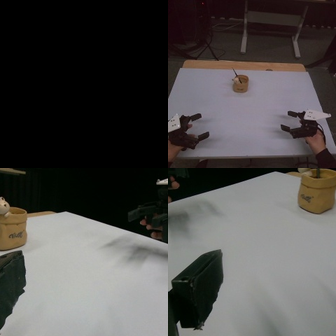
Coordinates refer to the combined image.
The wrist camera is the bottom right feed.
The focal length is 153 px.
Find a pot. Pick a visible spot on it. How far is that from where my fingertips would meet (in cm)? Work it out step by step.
Where the fingertips would meet: at (278, 260), depth ≈ 11.2 cm
Pot: at (318, 190), depth ≈ 31.1 cm
Forward = object depth - fingertip depth = 31.1 - 11.2 = 19.9 cm
Right of the fingertips ≈ 9.7 cm
Down from the fingertips ≈ -13.2 cm
Straight-line distance = √(forward² + right² + down²) = √(19.9² + 9.7² + (-13.2)²) = 25.8 cm
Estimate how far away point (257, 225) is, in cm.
33.8
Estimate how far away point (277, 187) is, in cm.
51.4
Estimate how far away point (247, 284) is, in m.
0.219
